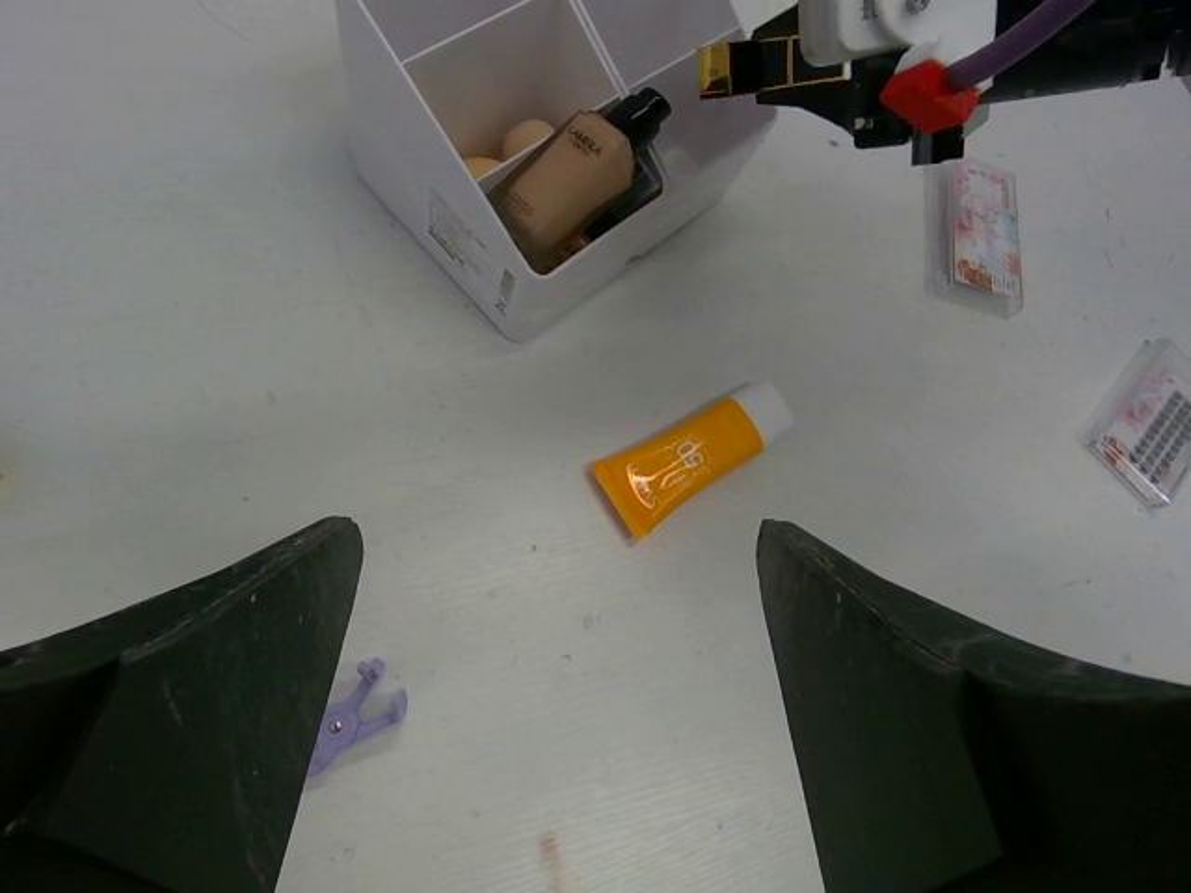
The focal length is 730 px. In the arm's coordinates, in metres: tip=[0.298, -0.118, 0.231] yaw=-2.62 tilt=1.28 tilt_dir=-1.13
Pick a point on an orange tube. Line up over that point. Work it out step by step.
Orange tube: at (655, 475)
Spot straight below the gripper: (454, 655)
Offset right in the picture ~ 0.094 m
Offset up in the picture ~ 0.091 m
Picture right, in the arm's axes = (cos(yaw), sin(yaw)) = (cos(-2.62), sin(-2.62)) = (-0.867, -0.498)
Picture up, in the arm's axes = (-sin(yaw), cos(yaw)) = (0.498, -0.867)
Move = offset right * picture right + offset up * picture up = 0.094 * (-0.867, -0.498) + 0.091 * (0.498, -0.867) = (-0.036, -0.126) m
Target = tip + move = (0.298, -0.118) + (-0.036, -0.126) = (0.262, -0.244) m
Distance to move = sqrt((-0.036)**2 + (-0.126)**2) = 0.131 m
Lined up before moving (within 0.02 m)? 0.131 >= 0.02, so no
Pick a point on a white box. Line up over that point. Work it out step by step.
White box: at (443, 73)
Spot straight below the gripper: (454, 655)
Offset right in the picture ~ -0.032 m
Offset up in the picture ~ 0.237 m
Picture right, in the arm's axes = (cos(yaw), sin(yaw)) = (cos(-2.62), sin(-2.62)) = (-0.867, -0.498)
Picture up, in the arm's axes = (-sin(yaw), cos(yaw)) = (0.498, -0.867)
Move = offset right * picture right + offset up * picture up = -0.032 * (-0.867, -0.498) + 0.237 * (0.498, -0.867) = (0.146, -0.190) m
Target = tip + move = (0.298, -0.118) + (0.146, -0.190) = (0.444, -0.308) m
Distance to move = sqrt(0.146**2 + (-0.190)**2) = 0.240 m
Lined up before moving (within 0.02 m)? 0.240 >= 0.02, so no
